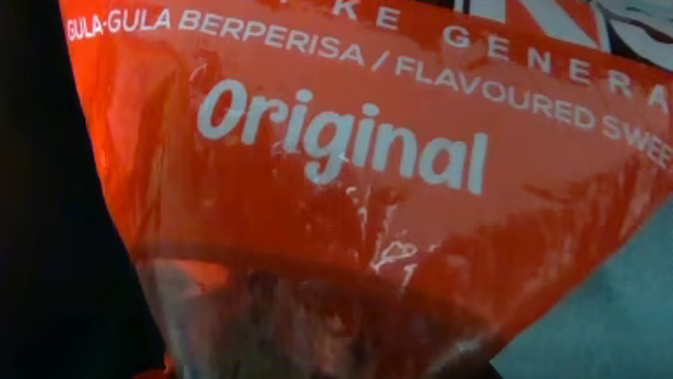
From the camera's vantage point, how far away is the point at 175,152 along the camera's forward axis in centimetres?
7.3

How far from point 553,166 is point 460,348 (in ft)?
0.088

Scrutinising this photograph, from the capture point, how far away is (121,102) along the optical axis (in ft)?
0.248

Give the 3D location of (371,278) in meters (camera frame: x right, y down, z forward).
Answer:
(0.004, 0.010, 0.069)

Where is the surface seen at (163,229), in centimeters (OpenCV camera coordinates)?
(-2.2, 0.5, 7.1)

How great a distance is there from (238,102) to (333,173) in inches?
0.62

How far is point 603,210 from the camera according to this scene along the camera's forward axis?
77 mm

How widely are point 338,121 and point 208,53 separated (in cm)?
2.0

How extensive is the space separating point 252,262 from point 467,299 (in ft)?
0.087

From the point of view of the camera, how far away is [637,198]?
7.9 cm

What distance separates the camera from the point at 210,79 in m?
0.075

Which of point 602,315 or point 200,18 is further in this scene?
point 602,315

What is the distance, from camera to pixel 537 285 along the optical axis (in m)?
0.073

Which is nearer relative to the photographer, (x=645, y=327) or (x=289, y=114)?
(x=289, y=114)

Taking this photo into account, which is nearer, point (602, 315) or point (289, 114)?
point (289, 114)

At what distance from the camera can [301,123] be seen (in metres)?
0.073

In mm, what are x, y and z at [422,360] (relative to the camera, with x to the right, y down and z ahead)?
(10, 20, 69)

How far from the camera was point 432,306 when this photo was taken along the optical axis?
0.069 m

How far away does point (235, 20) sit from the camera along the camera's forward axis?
0.258ft

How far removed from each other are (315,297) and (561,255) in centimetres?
3.3

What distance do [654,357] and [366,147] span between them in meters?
0.132
